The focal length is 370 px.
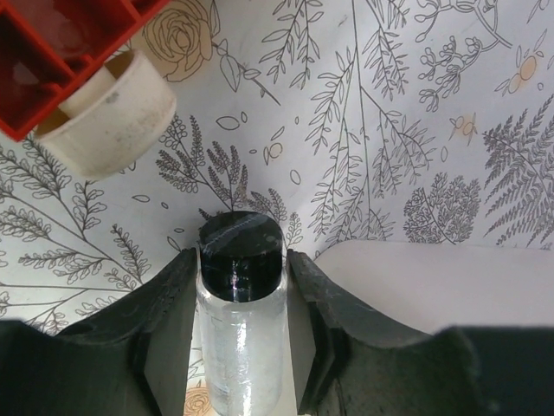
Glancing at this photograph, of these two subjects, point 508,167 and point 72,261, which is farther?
point 508,167

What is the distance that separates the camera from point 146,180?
0.126 m

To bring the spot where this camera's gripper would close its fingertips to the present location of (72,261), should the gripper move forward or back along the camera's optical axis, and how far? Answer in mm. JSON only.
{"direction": "back", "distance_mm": 23}

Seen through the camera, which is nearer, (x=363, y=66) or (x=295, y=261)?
(x=295, y=261)

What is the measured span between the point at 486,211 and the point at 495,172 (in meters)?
0.028

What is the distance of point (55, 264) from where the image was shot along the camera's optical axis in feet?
0.403

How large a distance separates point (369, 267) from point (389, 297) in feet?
0.066

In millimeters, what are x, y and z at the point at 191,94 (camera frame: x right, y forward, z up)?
(-28, 121, 37)

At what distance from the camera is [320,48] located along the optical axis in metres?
0.136

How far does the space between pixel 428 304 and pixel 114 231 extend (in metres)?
0.137

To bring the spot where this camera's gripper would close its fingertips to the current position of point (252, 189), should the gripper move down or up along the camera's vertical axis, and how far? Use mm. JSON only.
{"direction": "up", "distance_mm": 28}

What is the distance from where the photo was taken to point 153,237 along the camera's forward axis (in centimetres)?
13.7

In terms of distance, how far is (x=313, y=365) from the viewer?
0.274ft

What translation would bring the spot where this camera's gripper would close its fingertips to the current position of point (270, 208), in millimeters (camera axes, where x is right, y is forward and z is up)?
(9, 9, 20)

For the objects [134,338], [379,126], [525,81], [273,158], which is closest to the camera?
[134,338]

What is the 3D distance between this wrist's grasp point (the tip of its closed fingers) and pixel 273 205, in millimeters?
26

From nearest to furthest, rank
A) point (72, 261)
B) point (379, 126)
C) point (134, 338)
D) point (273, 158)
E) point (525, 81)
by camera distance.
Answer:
point (134, 338), point (72, 261), point (273, 158), point (379, 126), point (525, 81)

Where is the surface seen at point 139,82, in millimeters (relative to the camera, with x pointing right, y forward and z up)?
(-25, 66, 23)

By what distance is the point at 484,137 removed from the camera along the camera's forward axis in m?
0.208

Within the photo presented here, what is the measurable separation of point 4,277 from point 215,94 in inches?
3.65

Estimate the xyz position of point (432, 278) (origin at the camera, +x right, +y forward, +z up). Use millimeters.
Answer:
(78, 193, -36)

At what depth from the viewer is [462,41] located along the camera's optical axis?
0.554ft

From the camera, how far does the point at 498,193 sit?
241mm

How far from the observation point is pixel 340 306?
8.8cm

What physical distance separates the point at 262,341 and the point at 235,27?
0.112 m

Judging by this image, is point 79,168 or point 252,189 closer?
point 79,168

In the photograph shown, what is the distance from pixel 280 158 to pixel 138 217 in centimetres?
5.9
